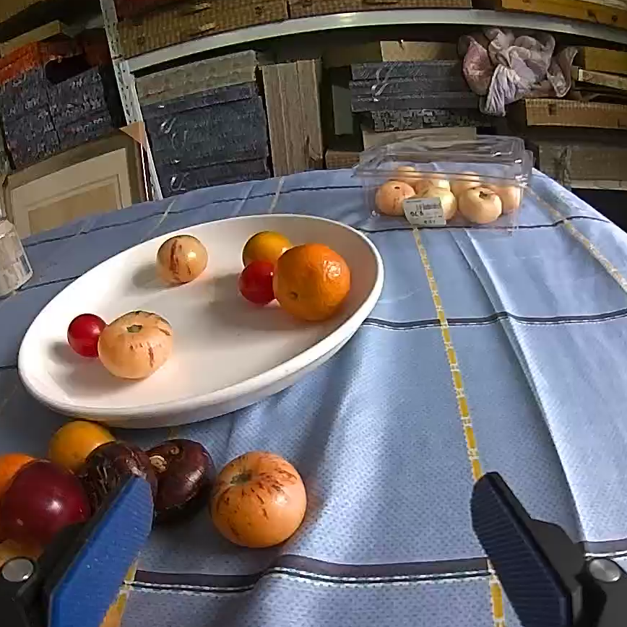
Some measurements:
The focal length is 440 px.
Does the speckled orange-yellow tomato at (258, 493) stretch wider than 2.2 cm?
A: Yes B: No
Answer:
A
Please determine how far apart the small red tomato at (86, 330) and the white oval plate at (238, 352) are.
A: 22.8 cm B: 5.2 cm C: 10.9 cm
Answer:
C
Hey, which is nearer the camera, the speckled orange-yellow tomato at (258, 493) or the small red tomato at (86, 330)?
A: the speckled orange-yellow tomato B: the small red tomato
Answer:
A
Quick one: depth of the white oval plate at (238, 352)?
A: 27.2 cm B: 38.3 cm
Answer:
A
